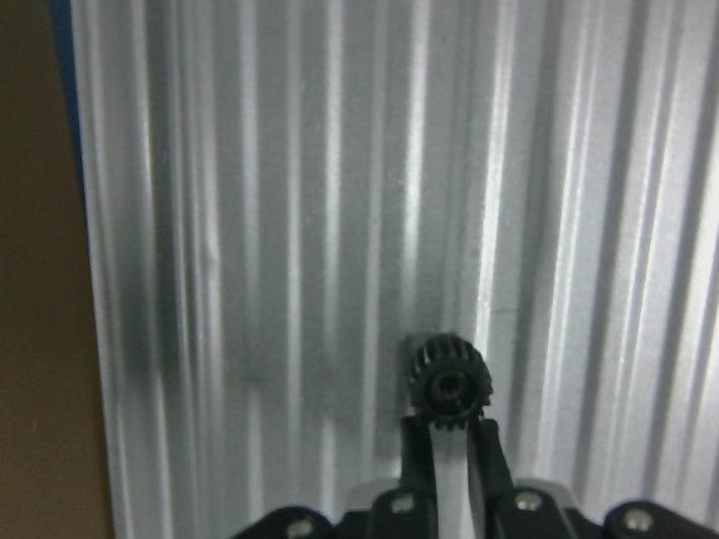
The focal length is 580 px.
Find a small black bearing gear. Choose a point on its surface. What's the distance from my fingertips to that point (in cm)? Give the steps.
Where the fingertips would meet: pixel (447, 455), depth ≈ 16.0 cm
Small black bearing gear: pixel (448, 373), depth ≈ 14.8 cm
Ahead = object depth − fingertip depth = 14.8 − 16.0 = -1.2 cm
Right of the fingertips ≈ -0.1 cm
Down from the fingertips ≈ -2.5 cm
Total distance = √(ahead² + right² + down²) = √((-1.2)² + (-0.1)² + (-2.5)²) = 2.8 cm
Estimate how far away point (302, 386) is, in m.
0.156
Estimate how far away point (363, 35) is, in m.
0.136
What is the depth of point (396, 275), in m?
0.149
